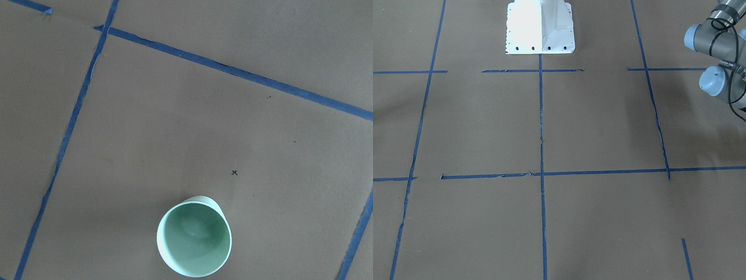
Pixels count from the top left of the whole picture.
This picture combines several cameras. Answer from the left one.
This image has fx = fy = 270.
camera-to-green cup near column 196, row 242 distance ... 13.2 in.
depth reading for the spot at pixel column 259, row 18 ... 13.6 in.
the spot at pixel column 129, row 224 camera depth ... 14.4 in.
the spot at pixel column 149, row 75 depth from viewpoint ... 14.4 in.
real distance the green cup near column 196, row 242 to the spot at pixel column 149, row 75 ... 8.9 in.
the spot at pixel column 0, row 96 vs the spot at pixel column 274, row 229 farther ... The spot at pixel column 0, row 96.
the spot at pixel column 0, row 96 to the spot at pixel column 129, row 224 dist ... 10.6 in.
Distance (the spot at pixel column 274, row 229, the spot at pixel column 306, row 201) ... 2.1 in.
